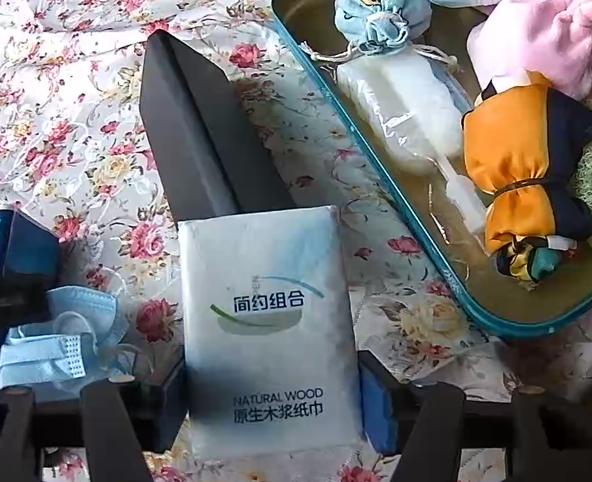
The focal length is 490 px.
### Find the real distance, not the image one, between the spot at (x=563, y=196) and the white tissue pack at pixel (x=269, y=321).
13.8 centimetres.

### Find the distance between the spot at (x=97, y=402) and the camera.
8.9 centimetres.

### Checking: how far is the white tissue pack at pixel (x=269, y=321) from my camera right now?
13.1 centimetres.

### I'm trying to tell which is farther from the camera, the pink pouch at pixel (x=543, y=31) or the flowered cloth at pixel (x=33, y=71).
The flowered cloth.

### The spot at (x=414, y=125) or the spot at (x=557, y=7), which one's closer?
The spot at (x=557, y=7).

### Could you check which is nearer to the camera, the spot at (x=563, y=196) or the black box at pixel (x=196, y=136)?
The spot at (x=563, y=196).

